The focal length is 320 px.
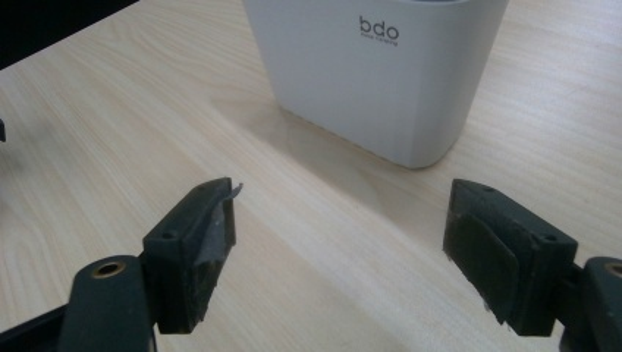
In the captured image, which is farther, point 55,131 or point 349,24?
point 55,131

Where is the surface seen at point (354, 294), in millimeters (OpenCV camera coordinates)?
(24, 64, 171)

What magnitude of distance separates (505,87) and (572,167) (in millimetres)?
81

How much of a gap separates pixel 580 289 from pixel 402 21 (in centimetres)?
11.2

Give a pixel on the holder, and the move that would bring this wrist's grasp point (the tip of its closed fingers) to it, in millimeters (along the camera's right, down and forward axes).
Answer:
[382,75], offset (27, -57, 49)

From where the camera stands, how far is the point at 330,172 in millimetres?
222

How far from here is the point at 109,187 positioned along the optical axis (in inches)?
9.57

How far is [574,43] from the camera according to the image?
0.873ft

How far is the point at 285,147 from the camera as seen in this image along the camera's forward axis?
241mm

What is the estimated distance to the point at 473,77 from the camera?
169 millimetres

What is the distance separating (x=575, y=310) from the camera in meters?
0.062

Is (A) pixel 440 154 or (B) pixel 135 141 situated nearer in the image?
(A) pixel 440 154

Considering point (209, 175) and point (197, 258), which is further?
point (209, 175)

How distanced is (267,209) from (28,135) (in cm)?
25.8

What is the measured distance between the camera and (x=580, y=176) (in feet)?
0.633

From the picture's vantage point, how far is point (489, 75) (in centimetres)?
25.6

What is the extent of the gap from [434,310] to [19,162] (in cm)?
34.6

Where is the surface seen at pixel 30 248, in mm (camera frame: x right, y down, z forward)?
(-195, 51, 220)
